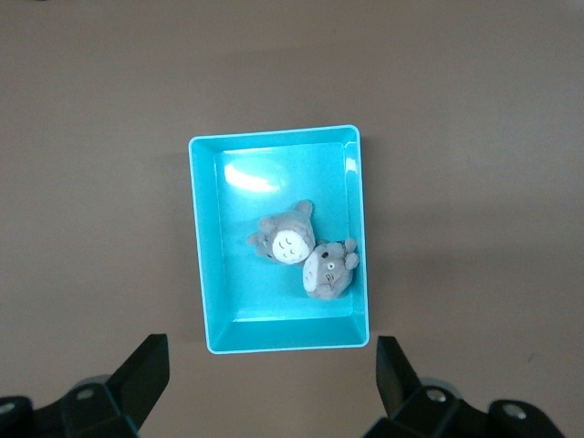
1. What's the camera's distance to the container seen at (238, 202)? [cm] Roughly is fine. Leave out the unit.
60
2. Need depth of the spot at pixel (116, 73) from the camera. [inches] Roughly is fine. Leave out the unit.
23
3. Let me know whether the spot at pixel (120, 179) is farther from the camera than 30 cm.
Yes.
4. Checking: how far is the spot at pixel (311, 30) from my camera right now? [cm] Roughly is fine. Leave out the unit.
57
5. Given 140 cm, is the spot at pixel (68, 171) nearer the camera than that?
Yes.
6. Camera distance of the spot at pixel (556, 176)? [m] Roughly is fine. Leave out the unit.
0.58
